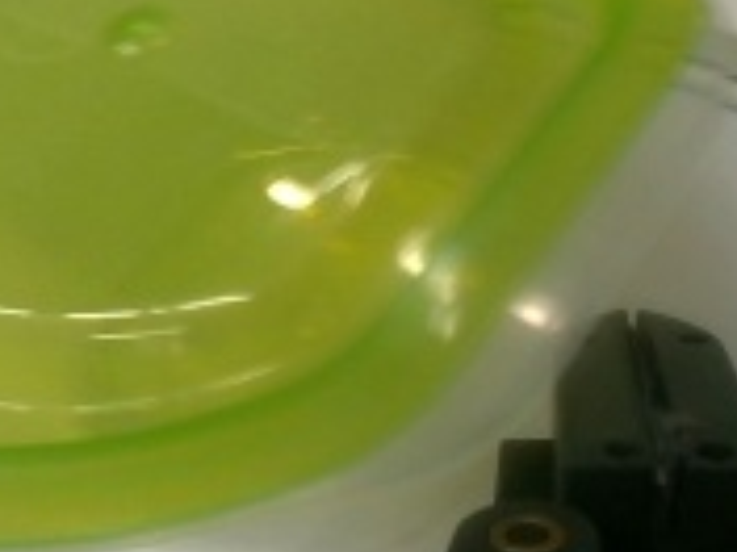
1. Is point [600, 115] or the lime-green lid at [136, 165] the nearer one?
Point [600, 115].
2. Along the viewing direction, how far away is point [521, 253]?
0.124 m.
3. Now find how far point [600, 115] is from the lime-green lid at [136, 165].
0.078 m.
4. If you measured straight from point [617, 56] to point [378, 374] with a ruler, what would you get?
0.066 m.
